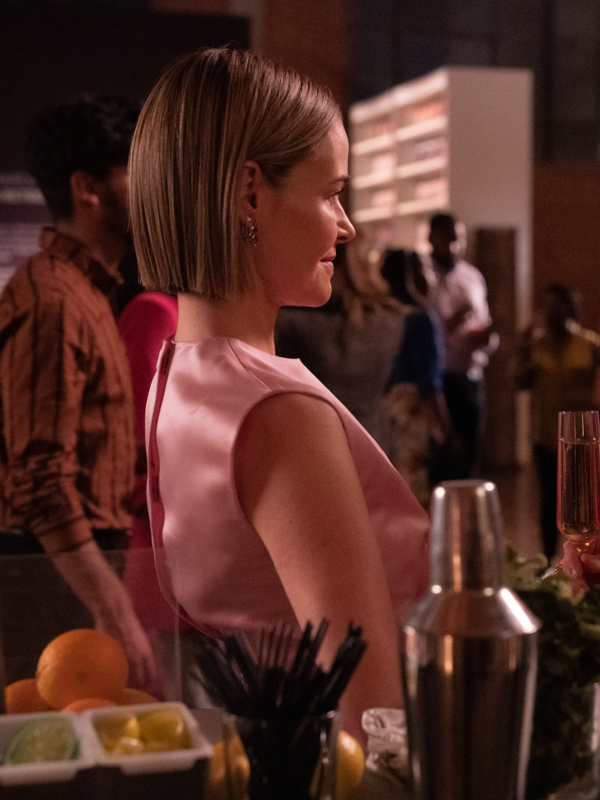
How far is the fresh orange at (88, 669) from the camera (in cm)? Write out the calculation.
Endpoints: (36, 670), (128, 670)
Physical span ≈ 7.5 cm
Apparent span = 128 - 36 = 92 px
Focal length ≈ 1930 px
Distance = focal length · physical span / apparent span = 1930 · 7.5 / 92 = 157.3 cm
